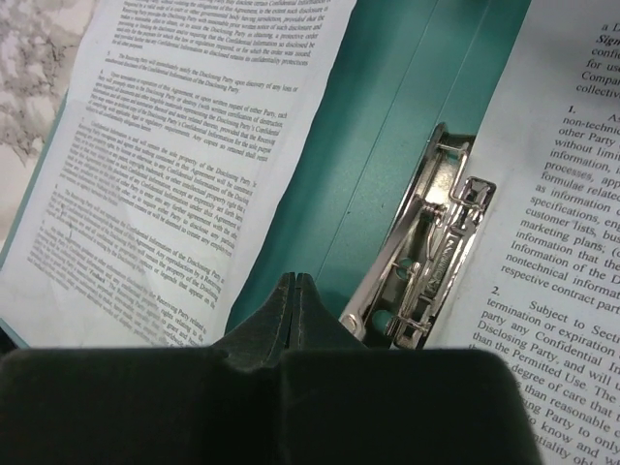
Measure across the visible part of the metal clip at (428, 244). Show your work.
Real size ≈ 3.0 cm
Opposite edges: (391, 226), (463, 262)
Size in pixels = √((463 - 391)² + (262 - 226)²) = 80 px
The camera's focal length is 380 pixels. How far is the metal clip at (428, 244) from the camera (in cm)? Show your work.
Depth = focal length × real size / size in pixels = 380 × 3.0 / 80 = 14.2 cm
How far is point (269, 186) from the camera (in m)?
0.18
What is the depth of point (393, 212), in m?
0.15
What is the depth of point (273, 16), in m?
0.20
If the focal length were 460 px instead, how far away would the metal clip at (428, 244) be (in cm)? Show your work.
Depth = focal length × real size / size in pixels = 460 × 3.0 / 80 = 17.2 cm
